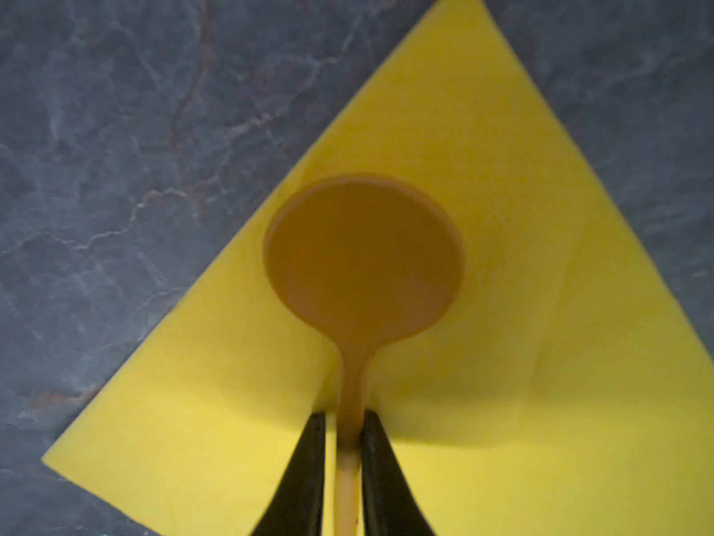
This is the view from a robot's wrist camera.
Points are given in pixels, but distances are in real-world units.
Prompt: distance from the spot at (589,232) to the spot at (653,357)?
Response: 0.037 meters

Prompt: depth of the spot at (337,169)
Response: 0.066 meters

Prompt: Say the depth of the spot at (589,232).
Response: 0.067 meters

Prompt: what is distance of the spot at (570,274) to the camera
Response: 0.071 meters

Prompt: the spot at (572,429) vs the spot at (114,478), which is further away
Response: the spot at (114,478)

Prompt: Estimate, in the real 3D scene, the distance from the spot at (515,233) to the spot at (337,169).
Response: 0.042 meters

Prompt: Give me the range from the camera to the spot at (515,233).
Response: 0.068 meters

